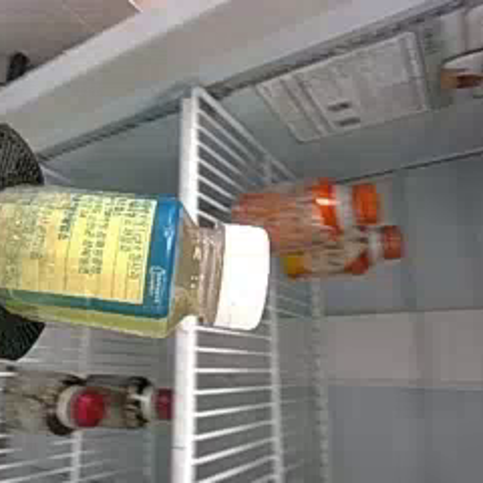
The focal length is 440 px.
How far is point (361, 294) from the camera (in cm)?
61.5
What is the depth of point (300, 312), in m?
0.641
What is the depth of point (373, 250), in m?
0.473
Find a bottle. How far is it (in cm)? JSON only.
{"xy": [93, 258], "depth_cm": 14.3}
